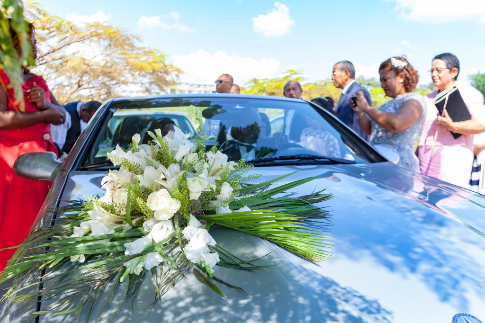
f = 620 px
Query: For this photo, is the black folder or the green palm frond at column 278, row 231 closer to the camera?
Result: the green palm frond
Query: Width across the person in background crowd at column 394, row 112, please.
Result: around 1.4 feet
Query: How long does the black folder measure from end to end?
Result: around 1.0 feet
